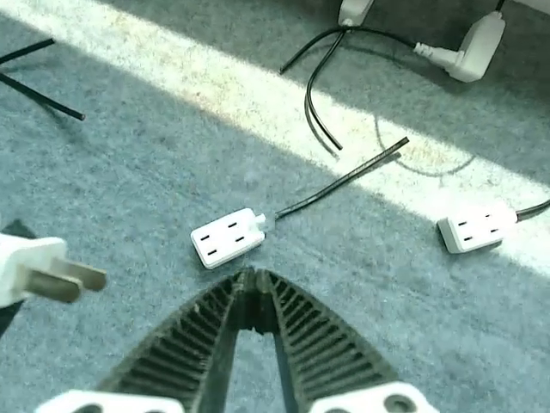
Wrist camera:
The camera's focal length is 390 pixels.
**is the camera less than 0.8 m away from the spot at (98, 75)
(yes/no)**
yes

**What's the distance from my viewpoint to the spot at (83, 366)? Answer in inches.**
roughly 10.9 in

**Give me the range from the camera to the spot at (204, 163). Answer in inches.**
roughly 12.4 in

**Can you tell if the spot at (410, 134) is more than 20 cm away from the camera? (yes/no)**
yes

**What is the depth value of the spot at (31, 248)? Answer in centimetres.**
roughly 9.7 cm

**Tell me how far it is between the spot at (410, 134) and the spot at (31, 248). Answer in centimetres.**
roughly 29.5 cm

